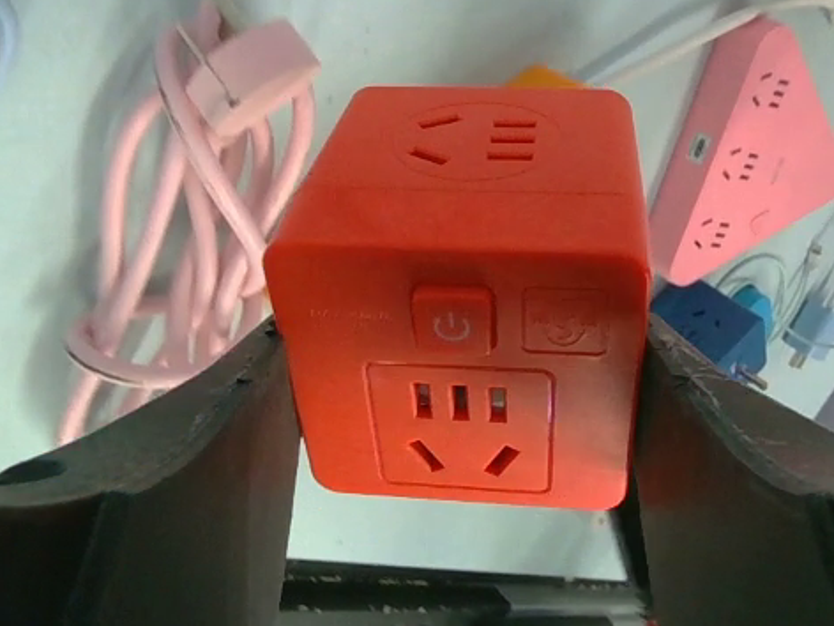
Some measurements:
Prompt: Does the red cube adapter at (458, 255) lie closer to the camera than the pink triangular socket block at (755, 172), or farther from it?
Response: closer

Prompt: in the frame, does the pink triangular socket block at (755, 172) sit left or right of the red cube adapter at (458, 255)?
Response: right

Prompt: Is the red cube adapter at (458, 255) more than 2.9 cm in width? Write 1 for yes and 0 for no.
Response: 1

